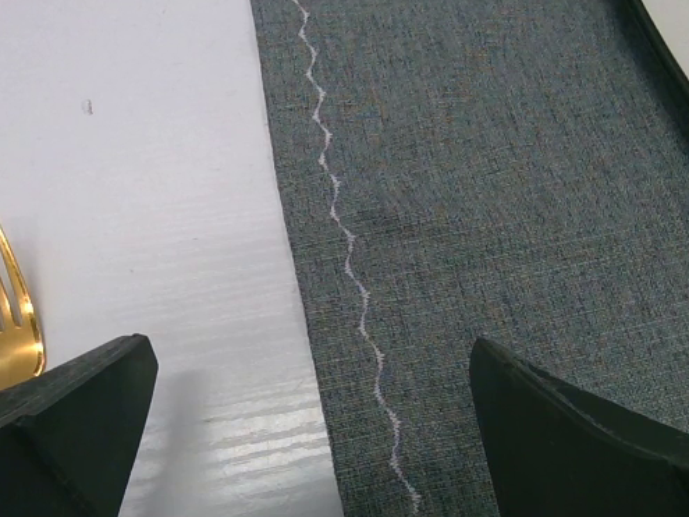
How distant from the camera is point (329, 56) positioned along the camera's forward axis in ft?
0.750

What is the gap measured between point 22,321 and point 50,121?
0.272 feet

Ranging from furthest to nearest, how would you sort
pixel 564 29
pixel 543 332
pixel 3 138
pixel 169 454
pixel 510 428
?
pixel 564 29
pixel 3 138
pixel 543 332
pixel 169 454
pixel 510 428

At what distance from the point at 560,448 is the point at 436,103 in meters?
0.160

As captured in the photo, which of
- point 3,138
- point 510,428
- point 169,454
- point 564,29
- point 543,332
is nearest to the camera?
point 510,428

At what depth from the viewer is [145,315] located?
0.181 metres

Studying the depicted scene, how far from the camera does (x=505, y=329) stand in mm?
185

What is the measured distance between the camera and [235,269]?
0.620 feet

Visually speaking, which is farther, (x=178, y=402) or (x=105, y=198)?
(x=105, y=198)

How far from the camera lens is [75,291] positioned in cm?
18.3

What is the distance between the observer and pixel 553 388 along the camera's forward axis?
0.104 meters

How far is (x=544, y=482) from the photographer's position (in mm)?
98

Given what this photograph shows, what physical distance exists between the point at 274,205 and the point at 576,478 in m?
0.141

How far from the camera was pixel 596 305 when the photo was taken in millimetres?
190

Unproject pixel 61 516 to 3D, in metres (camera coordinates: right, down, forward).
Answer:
(-0.053, 0.048, 0.098)

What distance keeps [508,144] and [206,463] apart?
159mm

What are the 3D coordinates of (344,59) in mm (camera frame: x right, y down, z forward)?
(0, -82, 228)

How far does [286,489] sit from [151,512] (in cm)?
4.1

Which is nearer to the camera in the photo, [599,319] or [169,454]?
[169,454]

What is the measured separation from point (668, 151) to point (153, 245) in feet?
0.655

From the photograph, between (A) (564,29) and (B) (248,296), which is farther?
(A) (564,29)

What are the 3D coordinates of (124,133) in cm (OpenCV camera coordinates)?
(-8.5, -4.8, 21.0)

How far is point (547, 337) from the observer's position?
185 millimetres
